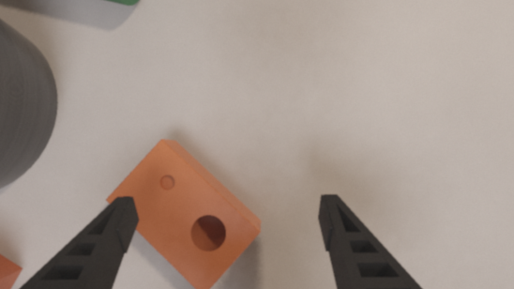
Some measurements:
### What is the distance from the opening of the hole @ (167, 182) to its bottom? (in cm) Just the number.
0.3

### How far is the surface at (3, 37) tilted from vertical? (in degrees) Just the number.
4

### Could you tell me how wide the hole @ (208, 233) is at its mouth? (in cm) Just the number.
1.7

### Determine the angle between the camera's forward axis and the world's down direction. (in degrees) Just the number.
2

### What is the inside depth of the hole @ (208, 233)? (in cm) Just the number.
2.4

